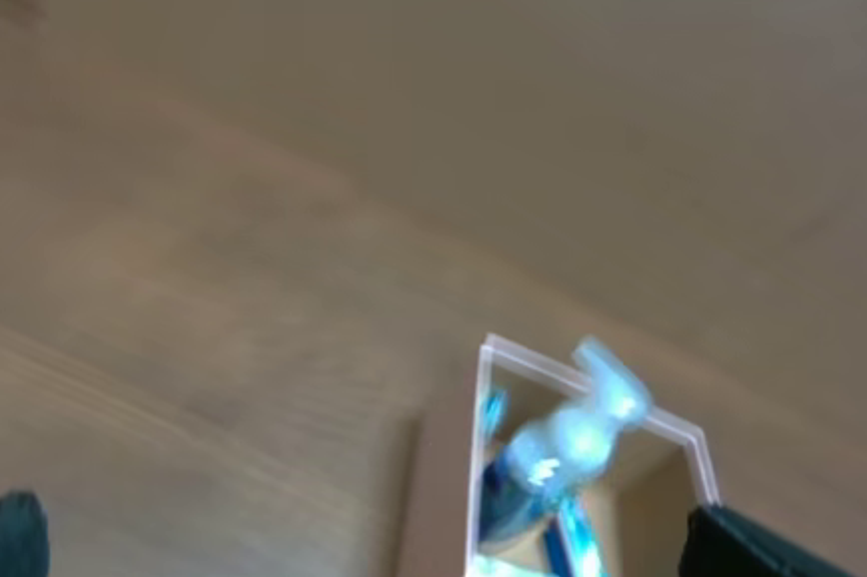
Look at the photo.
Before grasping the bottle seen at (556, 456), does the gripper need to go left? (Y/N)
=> N
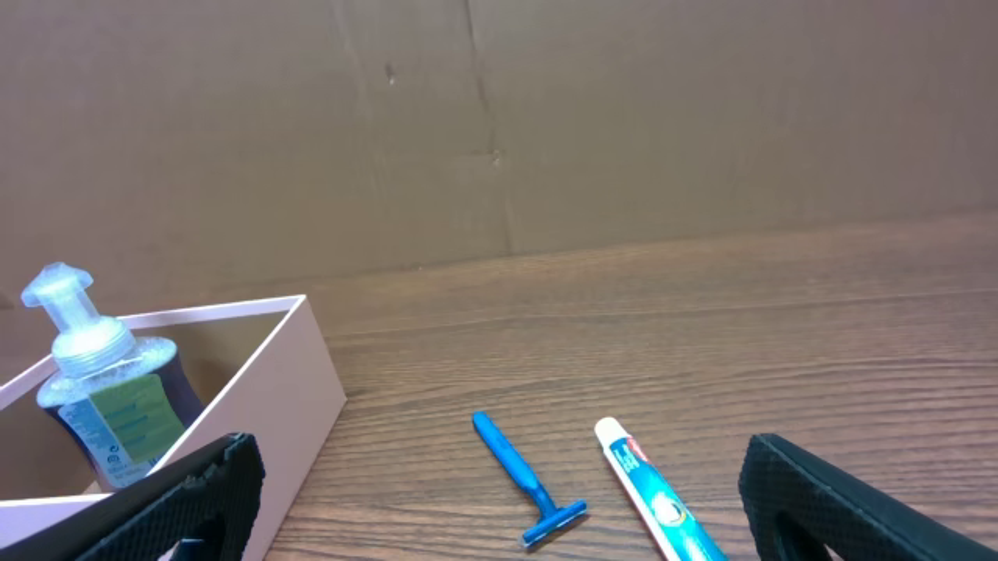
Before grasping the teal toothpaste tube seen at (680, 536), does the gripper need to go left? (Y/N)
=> N
